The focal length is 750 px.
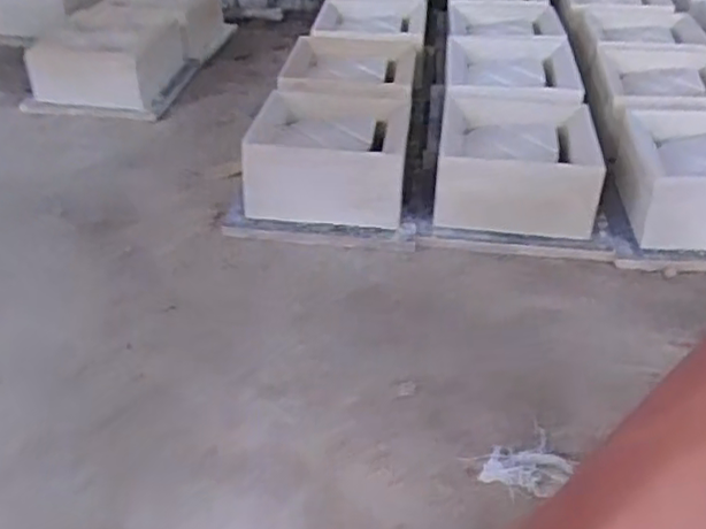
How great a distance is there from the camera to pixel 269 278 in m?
0.89

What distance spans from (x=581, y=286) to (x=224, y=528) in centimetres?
51.6

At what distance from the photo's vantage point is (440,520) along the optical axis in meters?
0.63

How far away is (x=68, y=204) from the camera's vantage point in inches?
39.98

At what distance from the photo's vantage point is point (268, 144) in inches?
36.19

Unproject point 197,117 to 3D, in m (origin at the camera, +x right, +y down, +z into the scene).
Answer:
(-0.266, -0.250, 1.285)

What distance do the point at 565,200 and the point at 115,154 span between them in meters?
0.69

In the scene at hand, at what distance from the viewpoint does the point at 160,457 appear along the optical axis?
26.60 inches

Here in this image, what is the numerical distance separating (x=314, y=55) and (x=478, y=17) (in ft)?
1.46

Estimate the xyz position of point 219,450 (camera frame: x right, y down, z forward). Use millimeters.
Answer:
(-122, 169, 688)

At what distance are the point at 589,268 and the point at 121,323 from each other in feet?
1.84

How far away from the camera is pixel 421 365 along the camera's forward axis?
783 millimetres

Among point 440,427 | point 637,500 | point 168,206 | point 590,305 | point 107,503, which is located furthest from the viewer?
point 168,206

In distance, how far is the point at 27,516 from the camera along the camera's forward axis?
622 millimetres

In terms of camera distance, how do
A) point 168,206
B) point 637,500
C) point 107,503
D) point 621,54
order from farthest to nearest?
point 621,54
point 168,206
point 107,503
point 637,500

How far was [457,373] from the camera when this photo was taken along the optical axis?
778 millimetres

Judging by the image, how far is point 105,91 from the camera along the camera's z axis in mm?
1236

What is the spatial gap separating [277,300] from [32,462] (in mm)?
301

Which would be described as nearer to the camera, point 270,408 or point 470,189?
point 270,408

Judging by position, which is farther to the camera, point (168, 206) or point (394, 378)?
point (168, 206)

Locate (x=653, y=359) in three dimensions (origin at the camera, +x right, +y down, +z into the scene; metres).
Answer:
(0.321, 0.101, 0.800)

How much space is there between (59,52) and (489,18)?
0.80 metres
